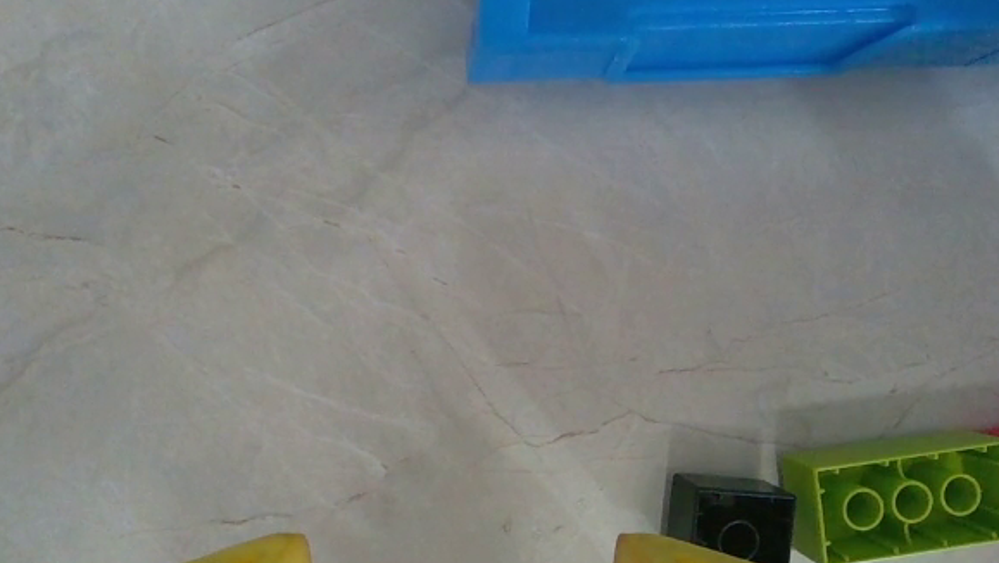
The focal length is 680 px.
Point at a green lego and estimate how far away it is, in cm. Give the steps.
Location: (882, 498)
Edges: (891, 439), (908, 553)
Apparent size = sqrt((908 - 891)^2 + (553 - 439)^2) = 115 px
True size ≈ 3.5 cm
Depth = focal length * true size / apparent size = 680 * 3.5 / 115 = 20.7 cm
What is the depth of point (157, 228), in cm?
21.3
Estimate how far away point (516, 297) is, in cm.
22.1
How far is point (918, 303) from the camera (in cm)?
23.0
